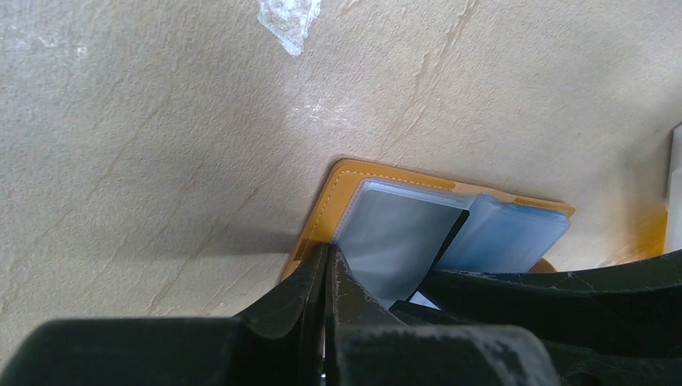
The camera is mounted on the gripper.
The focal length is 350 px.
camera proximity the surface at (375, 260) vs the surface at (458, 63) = surface at (458, 63)
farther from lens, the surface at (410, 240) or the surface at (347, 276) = surface at (410, 240)
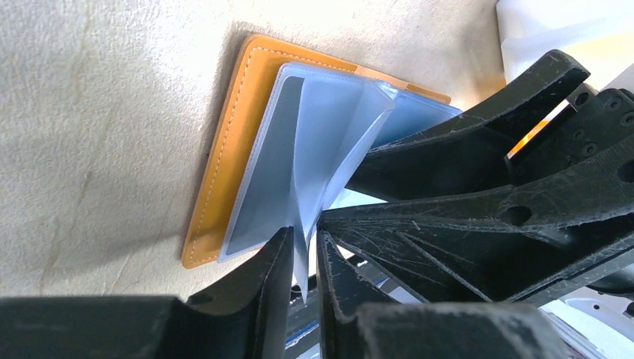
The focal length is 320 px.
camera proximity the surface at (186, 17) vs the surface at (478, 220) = surface at (186, 17)
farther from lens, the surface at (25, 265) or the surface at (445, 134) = surface at (445, 134)
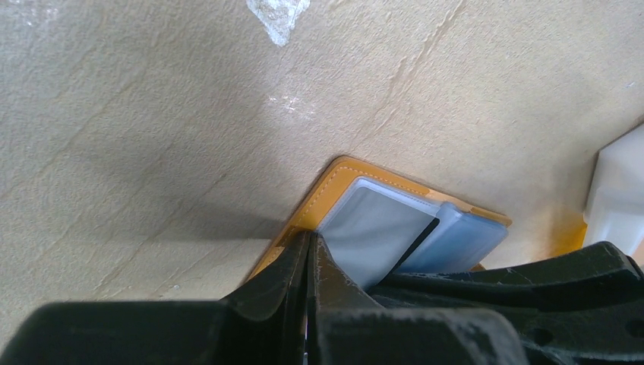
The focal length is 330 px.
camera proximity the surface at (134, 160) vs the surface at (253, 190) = surface at (134, 160)
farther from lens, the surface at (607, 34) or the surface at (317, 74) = surface at (607, 34)
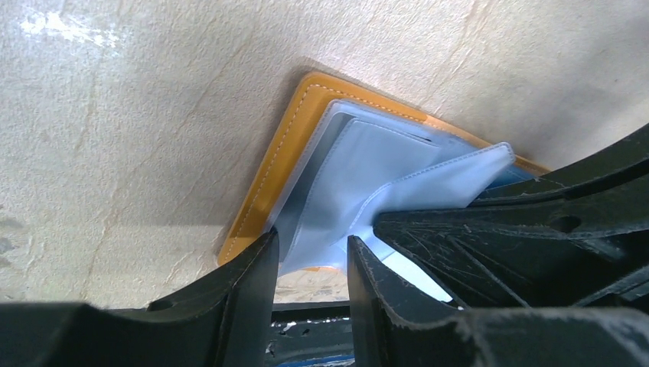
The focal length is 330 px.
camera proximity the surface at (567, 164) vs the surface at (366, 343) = surface at (366, 343)
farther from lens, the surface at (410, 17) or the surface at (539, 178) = surface at (539, 178)
